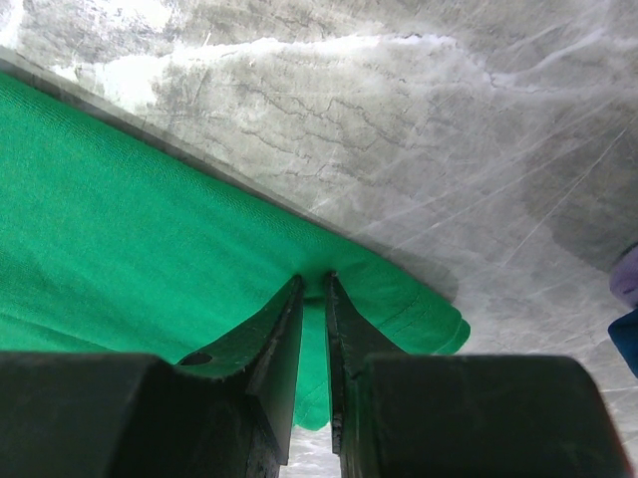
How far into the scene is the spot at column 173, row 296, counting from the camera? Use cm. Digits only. 16
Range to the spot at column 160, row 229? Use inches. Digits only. 5
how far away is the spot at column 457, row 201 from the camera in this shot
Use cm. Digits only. 12
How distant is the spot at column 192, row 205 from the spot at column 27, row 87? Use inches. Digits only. 2
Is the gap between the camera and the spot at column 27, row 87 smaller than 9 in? yep
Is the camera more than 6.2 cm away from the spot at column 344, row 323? yep
